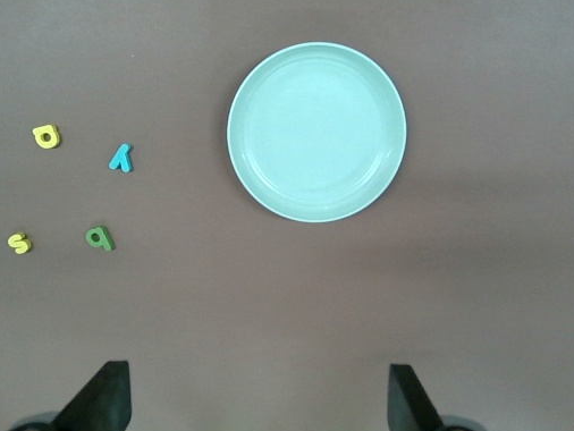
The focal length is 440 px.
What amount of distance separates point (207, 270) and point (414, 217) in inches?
10.60

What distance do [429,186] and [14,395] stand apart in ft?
2.08

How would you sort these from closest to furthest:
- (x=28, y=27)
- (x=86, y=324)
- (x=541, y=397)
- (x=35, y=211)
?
1. (x=28, y=27)
2. (x=35, y=211)
3. (x=86, y=324)
4. (x=541, y=397)

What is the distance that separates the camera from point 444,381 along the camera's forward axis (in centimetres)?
61.6

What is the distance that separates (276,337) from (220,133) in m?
0.28

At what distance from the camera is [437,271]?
0.56m

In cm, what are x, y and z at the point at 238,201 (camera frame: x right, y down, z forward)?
(-5.8, -1.7, 53.4)

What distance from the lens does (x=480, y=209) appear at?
539mm

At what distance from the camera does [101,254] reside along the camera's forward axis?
55.5cm

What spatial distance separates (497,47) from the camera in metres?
0.48

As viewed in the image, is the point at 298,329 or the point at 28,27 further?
the point at 298,329

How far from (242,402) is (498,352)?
366 mm

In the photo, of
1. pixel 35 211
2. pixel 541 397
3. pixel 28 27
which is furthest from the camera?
pixel 541 397

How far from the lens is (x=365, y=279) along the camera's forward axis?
566 mm

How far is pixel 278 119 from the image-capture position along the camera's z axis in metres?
0.50

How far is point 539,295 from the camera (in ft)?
1.89

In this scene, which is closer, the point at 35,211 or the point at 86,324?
the point at 35,211

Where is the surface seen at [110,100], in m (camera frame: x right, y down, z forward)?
(-0.200, -0.130, 0.497)

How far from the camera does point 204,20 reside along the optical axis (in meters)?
0.47

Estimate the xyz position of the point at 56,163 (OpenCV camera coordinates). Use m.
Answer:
(-0.272, -0.061, 0.518)

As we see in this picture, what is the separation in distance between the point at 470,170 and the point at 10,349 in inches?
25.40

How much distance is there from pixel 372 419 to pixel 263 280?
0.27 meters

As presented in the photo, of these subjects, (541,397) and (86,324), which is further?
(541,397)
